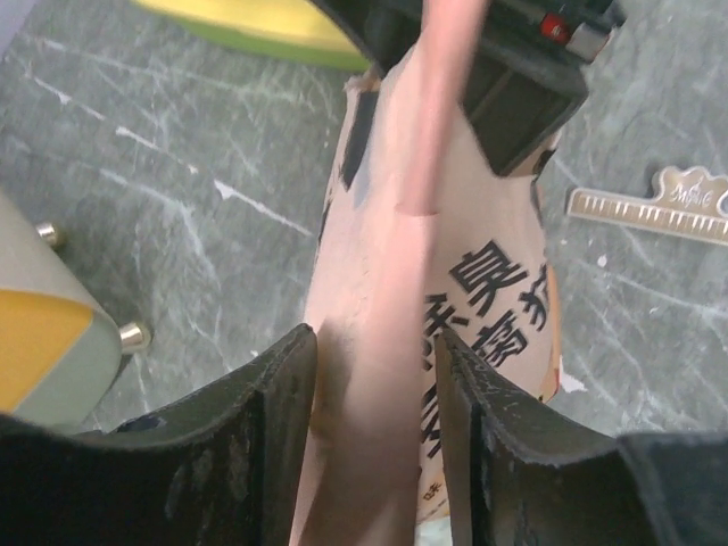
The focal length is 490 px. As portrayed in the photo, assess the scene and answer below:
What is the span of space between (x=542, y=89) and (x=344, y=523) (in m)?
0.136

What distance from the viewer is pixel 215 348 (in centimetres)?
39.2

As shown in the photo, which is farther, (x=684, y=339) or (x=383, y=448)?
(x=684, y=339)

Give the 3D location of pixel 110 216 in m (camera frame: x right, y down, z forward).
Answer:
(-0.217, -0.048, 0.435)

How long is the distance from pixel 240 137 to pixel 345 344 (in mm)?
326

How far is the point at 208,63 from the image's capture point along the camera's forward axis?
437mm

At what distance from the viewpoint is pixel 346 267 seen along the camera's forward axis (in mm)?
143

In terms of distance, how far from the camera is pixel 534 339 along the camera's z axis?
0.192 metres

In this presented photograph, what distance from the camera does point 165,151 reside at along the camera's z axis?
0.433m

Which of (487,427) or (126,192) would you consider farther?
(126,192)

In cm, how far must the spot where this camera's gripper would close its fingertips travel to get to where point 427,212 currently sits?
4.7

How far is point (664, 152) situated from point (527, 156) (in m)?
0.234

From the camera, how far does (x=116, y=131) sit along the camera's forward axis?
0.448 meters

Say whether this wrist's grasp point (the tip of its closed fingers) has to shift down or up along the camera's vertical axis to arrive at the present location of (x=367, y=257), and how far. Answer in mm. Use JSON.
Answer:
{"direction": "up", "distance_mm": 23}

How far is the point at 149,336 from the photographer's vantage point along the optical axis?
15.83 inches

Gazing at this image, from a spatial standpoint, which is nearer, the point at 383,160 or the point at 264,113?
the point at 383,160

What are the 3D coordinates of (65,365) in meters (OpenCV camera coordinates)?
(-0.189, 0.059, 0.322)

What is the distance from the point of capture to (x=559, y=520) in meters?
0.043

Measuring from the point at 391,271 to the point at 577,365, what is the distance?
251mm

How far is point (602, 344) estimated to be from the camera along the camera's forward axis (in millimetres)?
323

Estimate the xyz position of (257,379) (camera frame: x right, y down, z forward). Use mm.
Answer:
(-21, 21, 100)

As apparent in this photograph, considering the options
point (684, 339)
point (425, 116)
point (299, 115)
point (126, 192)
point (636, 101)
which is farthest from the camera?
point (126, 192)

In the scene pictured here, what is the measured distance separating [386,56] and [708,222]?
0.276 metres

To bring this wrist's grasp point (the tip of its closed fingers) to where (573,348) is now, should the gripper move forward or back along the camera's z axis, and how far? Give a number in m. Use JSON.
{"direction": "forward", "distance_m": 0.178}

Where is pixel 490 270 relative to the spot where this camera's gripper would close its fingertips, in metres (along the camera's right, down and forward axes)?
(0.040, -0.019, 0.017)

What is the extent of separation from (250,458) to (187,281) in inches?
13.95

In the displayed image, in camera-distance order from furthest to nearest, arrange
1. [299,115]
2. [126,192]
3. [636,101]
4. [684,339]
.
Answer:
[126,192]
[299,115]
[636,101]
[684,339]
